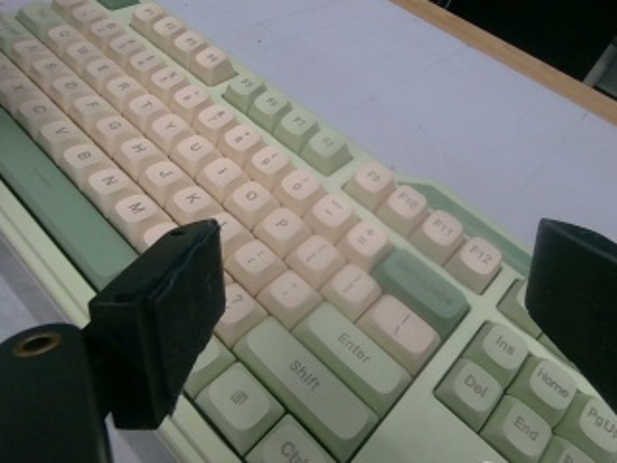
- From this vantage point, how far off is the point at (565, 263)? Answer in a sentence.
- It's 8.1cm away.
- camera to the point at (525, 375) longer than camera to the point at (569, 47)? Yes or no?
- No
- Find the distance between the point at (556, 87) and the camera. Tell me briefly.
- Roughly 37.2cm.
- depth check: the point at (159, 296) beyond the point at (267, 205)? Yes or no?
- No
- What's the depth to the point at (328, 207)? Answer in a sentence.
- That's 17.5cm.
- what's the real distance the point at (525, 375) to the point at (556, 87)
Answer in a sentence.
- It comes to 33.6cm.
